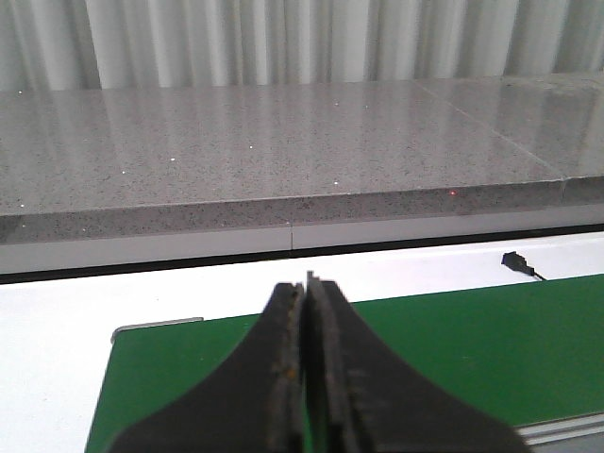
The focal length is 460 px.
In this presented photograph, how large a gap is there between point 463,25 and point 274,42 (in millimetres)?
457

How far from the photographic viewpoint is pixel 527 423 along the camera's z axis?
33.0 centimetres

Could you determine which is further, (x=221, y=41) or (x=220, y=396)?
(x=221, y=41)

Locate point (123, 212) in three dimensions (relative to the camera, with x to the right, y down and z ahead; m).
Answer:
(-0.219, 0.009, 0.566)

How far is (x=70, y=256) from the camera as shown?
23.34 inches

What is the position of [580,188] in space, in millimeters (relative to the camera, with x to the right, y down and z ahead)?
(389, -24, 654)

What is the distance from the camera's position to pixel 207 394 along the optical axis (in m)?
0.069

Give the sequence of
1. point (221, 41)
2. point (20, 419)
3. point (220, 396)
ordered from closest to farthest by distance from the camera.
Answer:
point (220, 396), point (20, 419), point (221, 41)

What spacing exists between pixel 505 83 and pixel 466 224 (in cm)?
60.9

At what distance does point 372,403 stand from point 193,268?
1.882ft

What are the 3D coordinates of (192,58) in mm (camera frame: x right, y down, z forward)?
(-253, -338, 1072)

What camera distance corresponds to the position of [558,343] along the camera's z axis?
396mm

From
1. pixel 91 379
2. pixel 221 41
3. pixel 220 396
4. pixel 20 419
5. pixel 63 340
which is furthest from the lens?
pixel 221 41

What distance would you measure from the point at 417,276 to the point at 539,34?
0.878 m

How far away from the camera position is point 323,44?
3.608ft

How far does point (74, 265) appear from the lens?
1.972 feet

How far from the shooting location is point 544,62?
1.184m

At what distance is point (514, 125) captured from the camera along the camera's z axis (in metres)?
0.835

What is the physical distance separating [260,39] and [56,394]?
0.832 meters

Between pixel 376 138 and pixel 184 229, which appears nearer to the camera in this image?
pixel 184 229

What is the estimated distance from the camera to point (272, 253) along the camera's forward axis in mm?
635

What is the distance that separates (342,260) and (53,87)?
82.7 cm

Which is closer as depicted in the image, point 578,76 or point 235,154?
point 235,154
